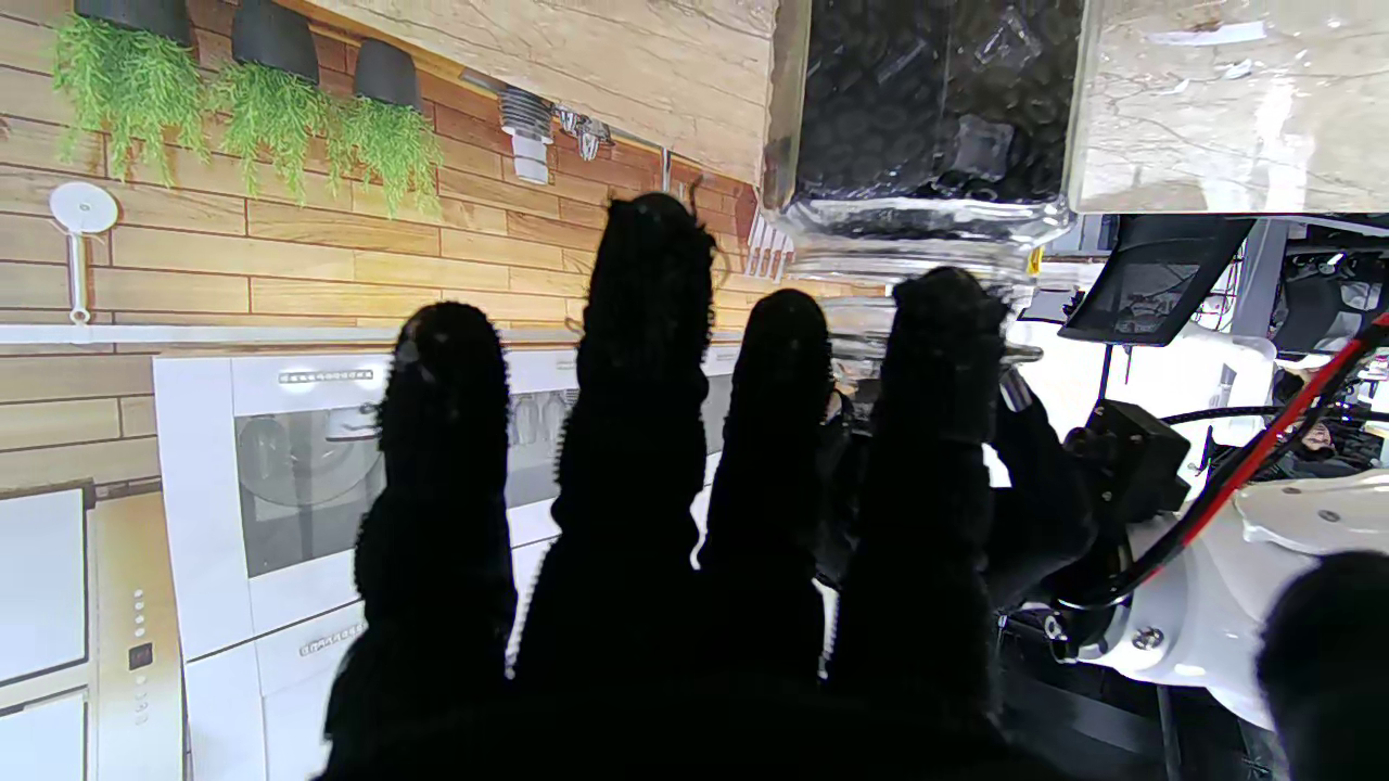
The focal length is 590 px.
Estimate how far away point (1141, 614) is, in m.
0.23
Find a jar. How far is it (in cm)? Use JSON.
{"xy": [924, 85], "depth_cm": 18.6}
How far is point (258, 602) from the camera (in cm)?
45.2
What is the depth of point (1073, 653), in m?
0.26
